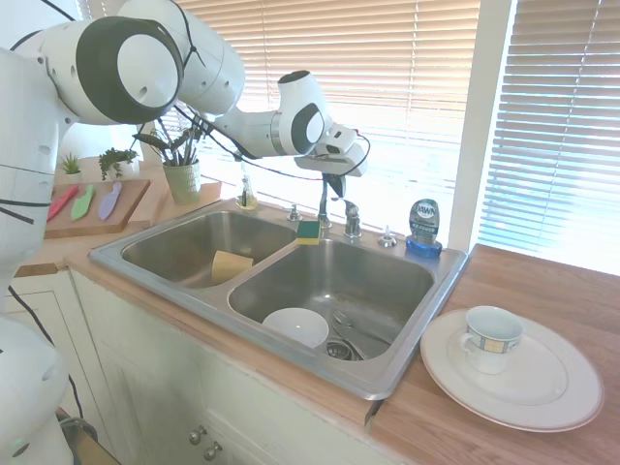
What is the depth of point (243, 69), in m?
0.561
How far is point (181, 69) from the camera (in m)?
0.416
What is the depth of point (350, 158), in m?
0.824
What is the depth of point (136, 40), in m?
0.363
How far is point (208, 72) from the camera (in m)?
0.504
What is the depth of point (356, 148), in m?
0.836
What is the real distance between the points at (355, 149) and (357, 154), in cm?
1.2
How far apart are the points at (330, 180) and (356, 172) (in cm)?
11.4
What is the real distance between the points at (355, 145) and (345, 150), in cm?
3.7
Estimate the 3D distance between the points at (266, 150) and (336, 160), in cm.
18.1
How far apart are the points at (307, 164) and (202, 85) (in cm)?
45.2
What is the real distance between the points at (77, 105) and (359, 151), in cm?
56.9
